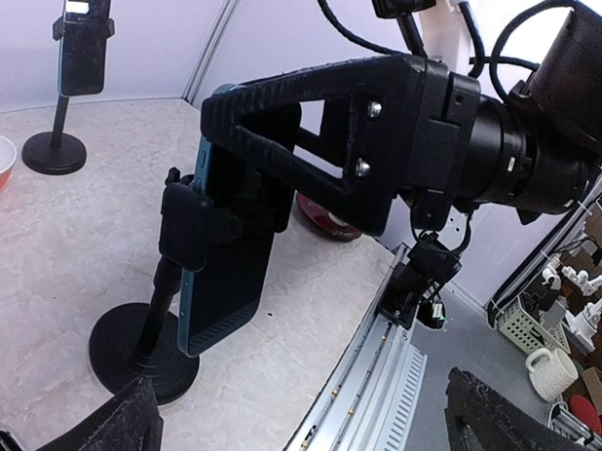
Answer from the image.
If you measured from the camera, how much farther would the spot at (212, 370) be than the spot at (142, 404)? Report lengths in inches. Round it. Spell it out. ten inches
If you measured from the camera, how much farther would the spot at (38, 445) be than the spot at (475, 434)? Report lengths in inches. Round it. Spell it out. four inches
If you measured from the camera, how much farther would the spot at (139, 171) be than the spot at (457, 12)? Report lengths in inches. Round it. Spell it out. sixteen inches
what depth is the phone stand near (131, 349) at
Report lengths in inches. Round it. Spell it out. eleven inches
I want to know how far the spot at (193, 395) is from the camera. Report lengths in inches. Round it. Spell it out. twelve inches
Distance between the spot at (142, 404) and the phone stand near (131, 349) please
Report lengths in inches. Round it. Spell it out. ten inches
